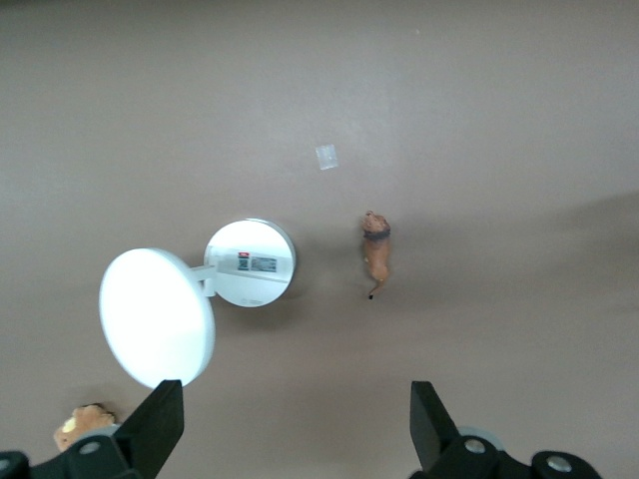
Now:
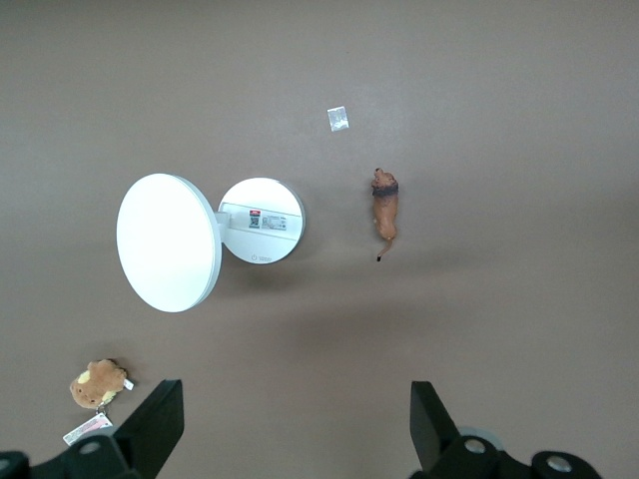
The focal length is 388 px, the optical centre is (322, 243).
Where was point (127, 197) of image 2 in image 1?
[111, 269]
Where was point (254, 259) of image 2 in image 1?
[244, 303]
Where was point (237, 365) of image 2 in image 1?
[229, 406]
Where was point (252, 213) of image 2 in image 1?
[240, 255]
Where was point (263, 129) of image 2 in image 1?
[249, 168]
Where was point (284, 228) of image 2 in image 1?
[274, 269]
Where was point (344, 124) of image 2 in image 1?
[334, 162]
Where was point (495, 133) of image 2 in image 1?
[486, 169]
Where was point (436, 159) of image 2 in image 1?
[427, 196]
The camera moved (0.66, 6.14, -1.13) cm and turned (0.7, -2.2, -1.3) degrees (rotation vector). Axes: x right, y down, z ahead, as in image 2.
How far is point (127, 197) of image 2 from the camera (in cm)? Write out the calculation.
In image 1: (111, 269)
Lens distortion: small
Without the rotation = (111, 269) rotated by (-0.7, 2.2, 1.3) degrees = (129, 269)
Shift in y = 269 - 197 = 72 px
Pixels from centre = 269 - 243 = 26 px
Depth = (focal length * move down - pixels from centre * move ahead) / shift = (388 * 6.14 - 26 * (-1.13)) / 72 = (2382.32 - (-29.38)) / 72 = 2411.7 / 72 = 33.5 cm
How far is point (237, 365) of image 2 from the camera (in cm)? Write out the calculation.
In image 1: (229, 406)
Lens distortion: small
Without the rotation = (229, 406) rotated by (-0.7, 2.2, 1.3) degrees = (240, 408)
Shift in y = 408 - 365 = 43 px
Pixels from centre = 408 - 243 = 165 px
Depth = (focal length * move down - pixels from centre * move ahead) / shift = (388 * 6.14 - 165 * (-1.13)) / 43 = (2382.32 - (-186.45)) / 43 = 2568.77 / 43 = 59.7 cm
